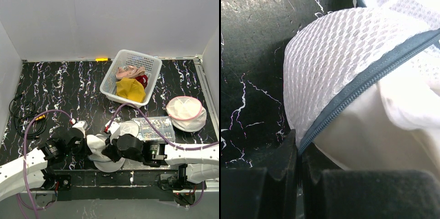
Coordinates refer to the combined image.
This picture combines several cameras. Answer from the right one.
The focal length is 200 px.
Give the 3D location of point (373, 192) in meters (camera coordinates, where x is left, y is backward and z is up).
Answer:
(-0.007, -0.032, -0.013)

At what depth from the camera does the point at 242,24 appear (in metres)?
0.142

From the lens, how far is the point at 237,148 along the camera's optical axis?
165mm

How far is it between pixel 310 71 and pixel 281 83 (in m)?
0.078

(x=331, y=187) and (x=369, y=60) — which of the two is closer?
(x=331, y=187)

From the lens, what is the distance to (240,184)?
0.099 ft

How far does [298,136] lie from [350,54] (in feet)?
0.159

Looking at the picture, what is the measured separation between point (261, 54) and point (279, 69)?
0.020 meters

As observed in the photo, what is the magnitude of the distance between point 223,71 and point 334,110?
105 mm

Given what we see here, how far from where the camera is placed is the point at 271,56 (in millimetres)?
161

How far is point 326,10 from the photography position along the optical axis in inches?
6.99

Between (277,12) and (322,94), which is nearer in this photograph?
(322,94)

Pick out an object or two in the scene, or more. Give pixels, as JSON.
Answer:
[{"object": "mesh laundry bag", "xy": [331, 59]}]

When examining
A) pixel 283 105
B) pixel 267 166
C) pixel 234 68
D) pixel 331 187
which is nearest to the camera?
pixel 331 187

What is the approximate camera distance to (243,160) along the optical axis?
17.1 cm

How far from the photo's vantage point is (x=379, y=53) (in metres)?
0.086

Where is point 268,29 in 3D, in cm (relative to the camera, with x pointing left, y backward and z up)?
(5.0, -15.4, 6.4)

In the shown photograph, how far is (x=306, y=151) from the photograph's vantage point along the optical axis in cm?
10.0
